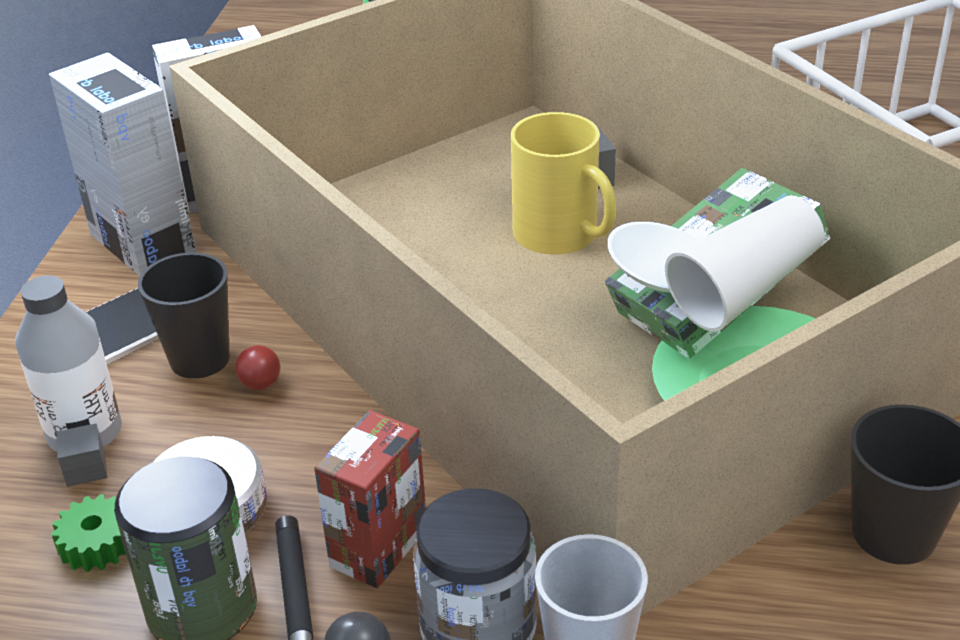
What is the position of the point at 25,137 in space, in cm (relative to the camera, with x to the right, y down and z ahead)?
(-96.1, -38.6, 276.3)

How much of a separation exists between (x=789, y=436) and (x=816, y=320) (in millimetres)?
83

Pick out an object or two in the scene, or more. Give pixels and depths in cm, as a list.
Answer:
- cup [191, 322]: 102.1 cm

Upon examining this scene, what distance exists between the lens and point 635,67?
123.2cm

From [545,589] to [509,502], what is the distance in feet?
0.203

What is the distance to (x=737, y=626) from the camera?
2.790ft

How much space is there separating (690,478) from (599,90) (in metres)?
0.583

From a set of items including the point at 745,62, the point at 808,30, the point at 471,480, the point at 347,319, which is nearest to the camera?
the point at 471,480

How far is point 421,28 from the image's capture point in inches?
49.68

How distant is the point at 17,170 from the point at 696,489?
2168mm

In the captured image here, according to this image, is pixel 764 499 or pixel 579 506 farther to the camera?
pixel 764 499

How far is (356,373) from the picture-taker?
41.23 inches

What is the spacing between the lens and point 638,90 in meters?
1.242

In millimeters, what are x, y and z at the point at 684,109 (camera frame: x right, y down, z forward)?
(187, -193, 1196)

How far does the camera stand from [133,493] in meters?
0.809

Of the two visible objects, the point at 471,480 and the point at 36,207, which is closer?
the point at 471,480

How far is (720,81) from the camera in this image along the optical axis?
114.1 cm

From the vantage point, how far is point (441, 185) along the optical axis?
1.281m
